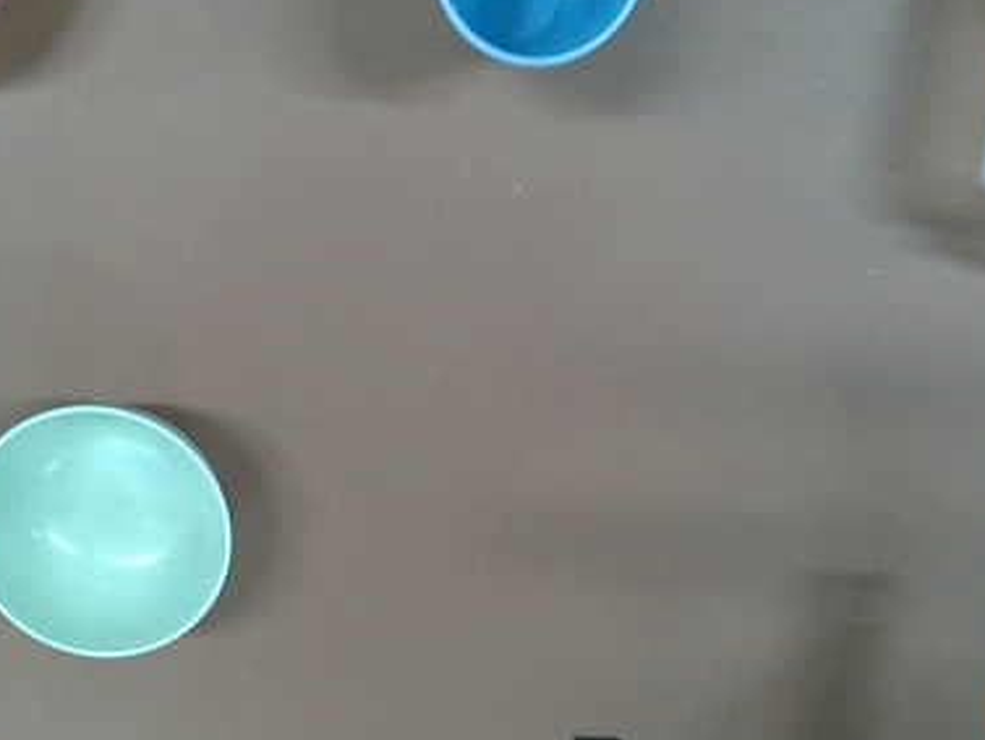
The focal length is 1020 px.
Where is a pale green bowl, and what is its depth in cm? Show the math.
Position in the image: (97, 532)
Opposite edges: (96, 406), (96, 657)
Size in pixels = 657 - 406 = 251 px
Actual size ~ 13.0 cm
Depth = focal length * actual size / size in pixels = 1020 * 13.0 / 251 = 52.8 cm
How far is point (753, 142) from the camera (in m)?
0.50
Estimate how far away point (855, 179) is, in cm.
50.6
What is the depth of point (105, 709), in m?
0.59
